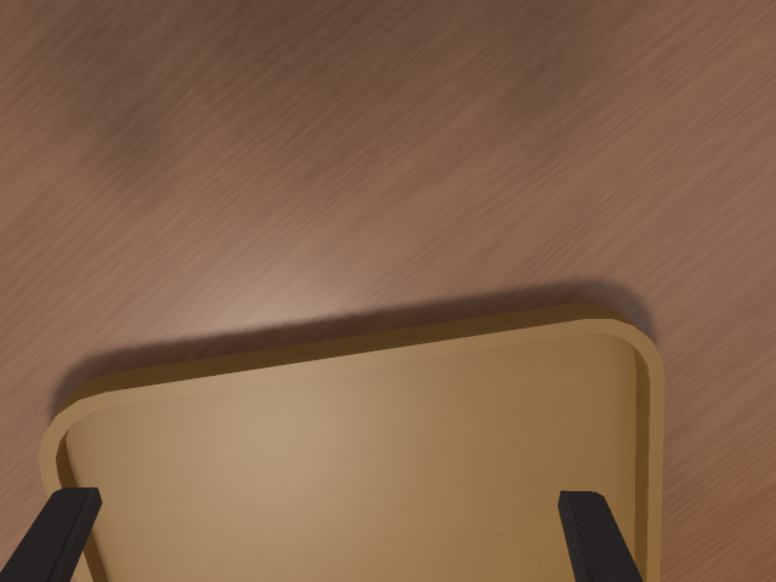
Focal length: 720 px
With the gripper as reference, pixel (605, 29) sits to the right.
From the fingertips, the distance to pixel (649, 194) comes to 12.5 cm.
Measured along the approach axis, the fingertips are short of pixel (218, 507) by 5.4 cm.
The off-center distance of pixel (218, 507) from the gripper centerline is 4.0 cm to the left.
